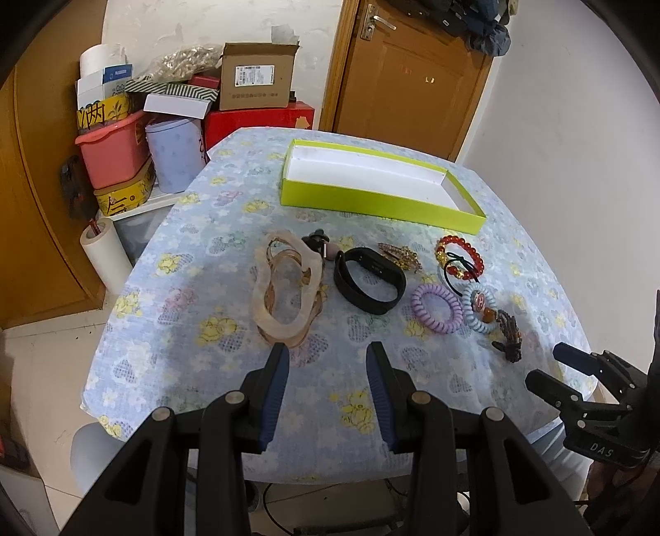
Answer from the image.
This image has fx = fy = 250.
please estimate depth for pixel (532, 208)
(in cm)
98.0 centimeters

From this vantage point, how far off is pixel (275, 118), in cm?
74.2 centimeters

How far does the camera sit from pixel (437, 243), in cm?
28.5 centimeters

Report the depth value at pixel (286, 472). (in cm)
11.5 centimeters

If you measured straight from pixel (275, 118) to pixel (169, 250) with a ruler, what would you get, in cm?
76.3 centimeters

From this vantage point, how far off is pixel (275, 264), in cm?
20.9 centimeters

